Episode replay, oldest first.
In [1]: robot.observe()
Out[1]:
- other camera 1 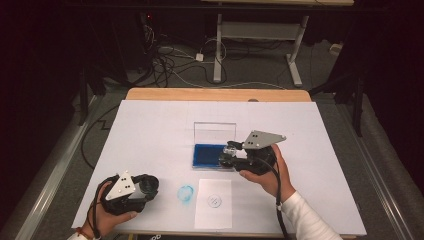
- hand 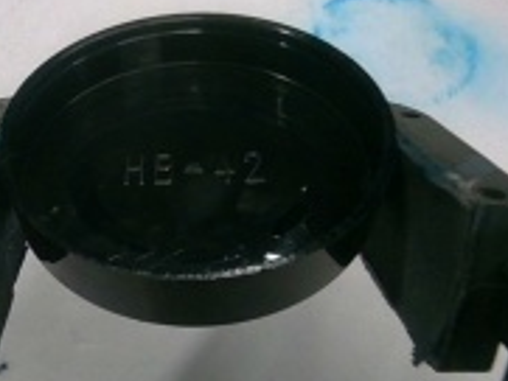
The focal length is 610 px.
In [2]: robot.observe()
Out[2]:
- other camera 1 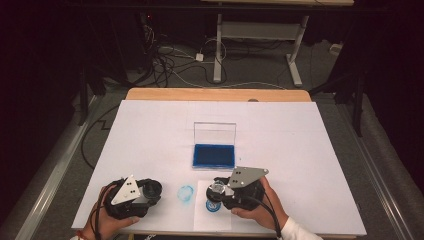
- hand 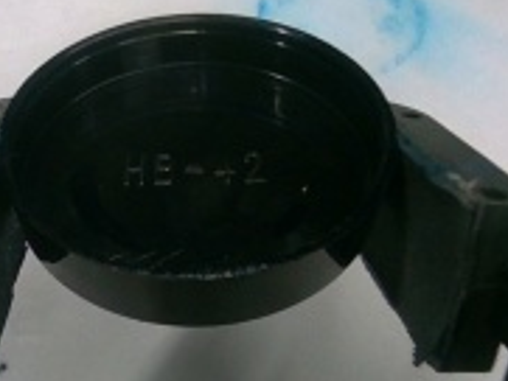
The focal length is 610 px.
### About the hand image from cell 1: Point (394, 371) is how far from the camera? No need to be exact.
14 centimeters or so.

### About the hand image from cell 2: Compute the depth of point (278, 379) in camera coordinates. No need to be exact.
I'd estimate 13 centimeters.

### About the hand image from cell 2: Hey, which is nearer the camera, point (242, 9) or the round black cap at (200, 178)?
I'd say the round black cap at (200, 178).

